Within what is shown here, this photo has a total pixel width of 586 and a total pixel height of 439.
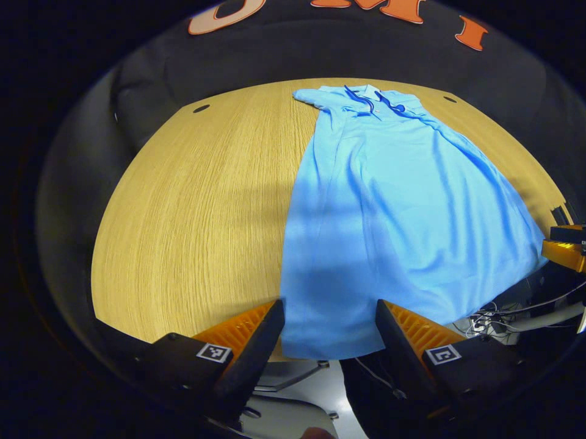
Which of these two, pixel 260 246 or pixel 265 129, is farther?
pixel 265 129

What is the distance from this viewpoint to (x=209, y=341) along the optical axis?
8.4cm

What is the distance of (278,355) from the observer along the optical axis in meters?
0.136

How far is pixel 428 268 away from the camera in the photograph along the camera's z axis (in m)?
0.148

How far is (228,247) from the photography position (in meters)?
0.202

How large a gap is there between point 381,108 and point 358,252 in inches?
14.55

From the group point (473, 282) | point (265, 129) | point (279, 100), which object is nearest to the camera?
point (473, 282)

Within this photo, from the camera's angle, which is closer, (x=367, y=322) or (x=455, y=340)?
(x=455, y=340)

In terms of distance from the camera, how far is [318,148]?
261 mm

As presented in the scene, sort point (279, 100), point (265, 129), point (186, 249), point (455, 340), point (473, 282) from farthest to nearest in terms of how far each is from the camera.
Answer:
point (279, 100)
point (265, 129)
point (186, 249)
point (473, 282)
point (455, 340)

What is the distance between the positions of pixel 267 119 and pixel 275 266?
1.089ft

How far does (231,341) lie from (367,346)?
0.372 feet

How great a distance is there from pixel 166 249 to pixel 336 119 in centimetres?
34.3

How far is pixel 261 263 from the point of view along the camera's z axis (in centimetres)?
18.8

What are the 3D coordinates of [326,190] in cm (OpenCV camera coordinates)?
(3.7, -3.8, 21.9)

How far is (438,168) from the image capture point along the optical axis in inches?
8.53

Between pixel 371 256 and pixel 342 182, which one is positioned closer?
pixel 371 256

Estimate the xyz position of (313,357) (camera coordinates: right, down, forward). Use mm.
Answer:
(10, 134, 128)

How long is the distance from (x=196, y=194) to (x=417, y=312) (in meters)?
0.309

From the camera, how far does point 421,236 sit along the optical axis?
0.553ft

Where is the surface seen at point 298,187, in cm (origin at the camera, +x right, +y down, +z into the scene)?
(0.6, -4.3, 23.0)

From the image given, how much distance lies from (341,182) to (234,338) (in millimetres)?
205

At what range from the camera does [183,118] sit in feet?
1.546
